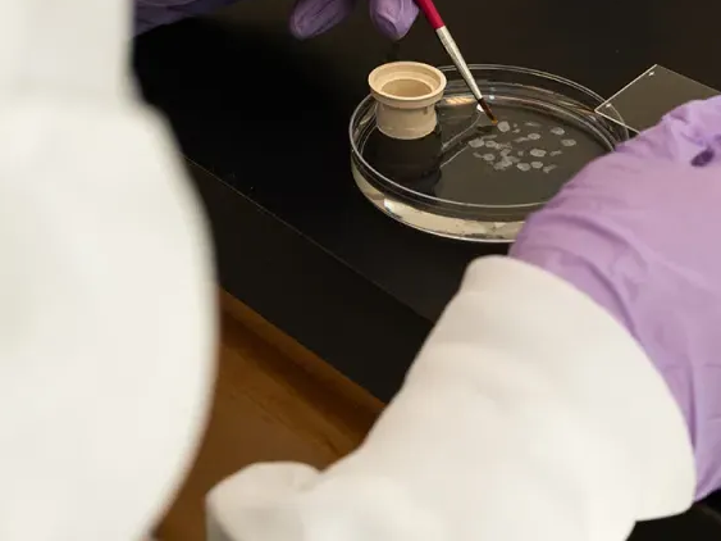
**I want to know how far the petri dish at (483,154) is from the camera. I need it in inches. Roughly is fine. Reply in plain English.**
The petri dish at (483,154) has a depth from the camera of 28 in.

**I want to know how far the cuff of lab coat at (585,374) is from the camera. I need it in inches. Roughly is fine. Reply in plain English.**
The cuff of lab coat at (585,374) has a depth from the camera of 20 in.

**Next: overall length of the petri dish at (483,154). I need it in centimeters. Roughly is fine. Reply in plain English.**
The longest measurement of the petri dish at (483,154) is around 10 cm.

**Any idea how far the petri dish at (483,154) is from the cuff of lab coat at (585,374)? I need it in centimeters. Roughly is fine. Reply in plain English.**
Going straight from the petri dish at (483,154) to the cuff of lab coat at (585,374) covers 21 cm.

